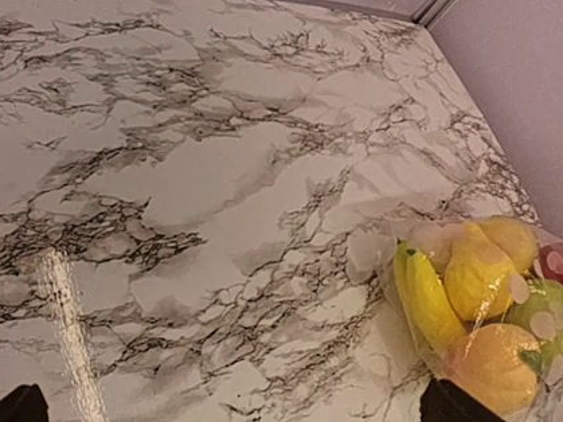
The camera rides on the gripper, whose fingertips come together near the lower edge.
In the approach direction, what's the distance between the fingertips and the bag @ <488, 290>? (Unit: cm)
19cm
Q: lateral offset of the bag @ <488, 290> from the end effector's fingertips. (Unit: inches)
right: 8in
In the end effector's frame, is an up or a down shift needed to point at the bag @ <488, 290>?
down
